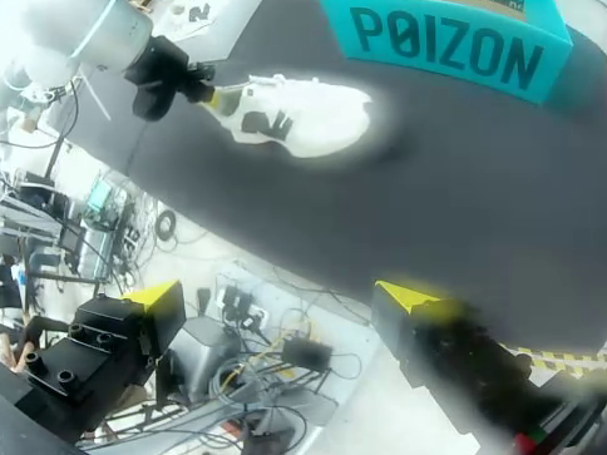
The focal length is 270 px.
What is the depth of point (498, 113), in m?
0.31
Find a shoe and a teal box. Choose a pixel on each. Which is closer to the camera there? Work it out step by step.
Shoe: at (316, 118), depth ≈ 36.2 cm
Teal box: at (422, 23), depth ≈ 28.9 cm
Comparison: 28.9 < 36.2
Closer: teal box
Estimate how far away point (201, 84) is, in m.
0.38
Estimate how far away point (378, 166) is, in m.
0.38
